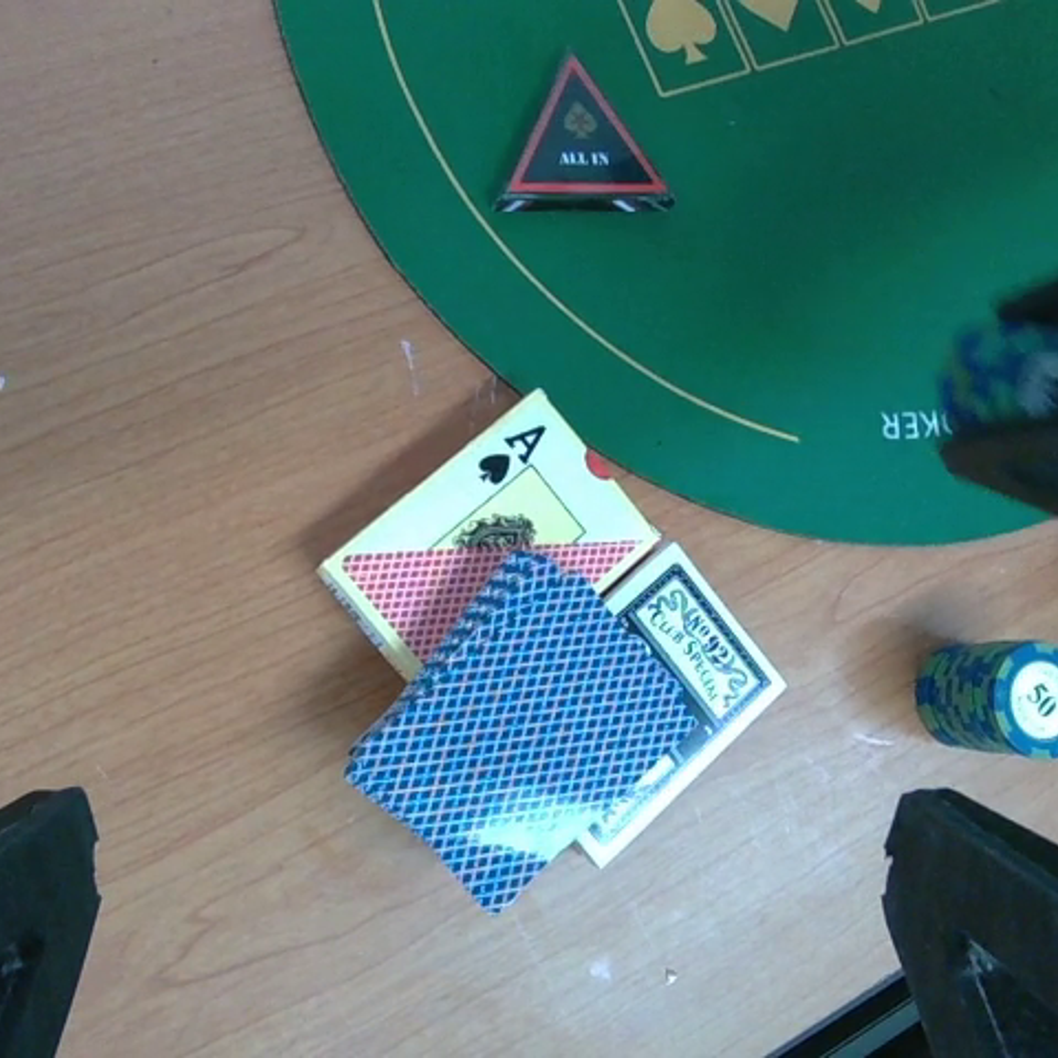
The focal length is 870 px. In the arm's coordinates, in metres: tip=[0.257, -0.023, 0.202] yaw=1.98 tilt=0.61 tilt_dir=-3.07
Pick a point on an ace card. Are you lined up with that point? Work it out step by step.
Ace card: at (525, 486)
Spot straight below the gripper: (367, 725)
Offset right in the image ≈ 0.050 m
Offset up in the image ≈ 0.074 m
Image right, in the arm's axes = (cos(yaw), sin(yaw)) = (cos(1.98), sin(1.98)) = (-0.398, 0.917)
Image up, in the arm's axes = (-sin(yaw), cos(yaw)) = (-0.917, -0.398)
Move = offset right · image right + offset up · image up = 0.050 · (-0.398, 0.917) + 0.074 · (-0.917, -0.398) = (-0.088, 0.016) m
Target = tip + move = (0.257, -0.023) + (-0.088, 0.016) = (0.169, -0.007) m
Distance to move = √((-0.088)² + 0.016²) = 0.089 m
Lined up (within 0.02 m)? 0.089 ≥ 0.02, so no
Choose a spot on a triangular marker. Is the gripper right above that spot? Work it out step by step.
Triangular marker: at (585, 164)
Spot straight below the gripper: (367, 725)
Offset right in the image ≈ 0.076 m
Offset up in the image ≈ 0.195 m
Image right, in the arm's axes = (cos(yaw), sin(yaw)) = (cos(1.98), sin(1.98)) = (-0.398, 0.917)
Image up, in the arm's axes = (-sin(yaw), cos(yaw)) = (-0.917, -0.398)
Move = offset right · image right + offset up · image up = 0.076 · (-0.398, 0.917) + 0.195 · (-0.917, -0.398) = (-0.209, -0.008) m
Target = tip + move = (0.257, -0.023) + (-0.209, -0.008) = (0.048, -0.031) m
Distance to move = √((-0.209)² + (-0.008)²) = 0.209 m
Lined up (within 0.02 m)? 0.209 ≥ 0.02, so no
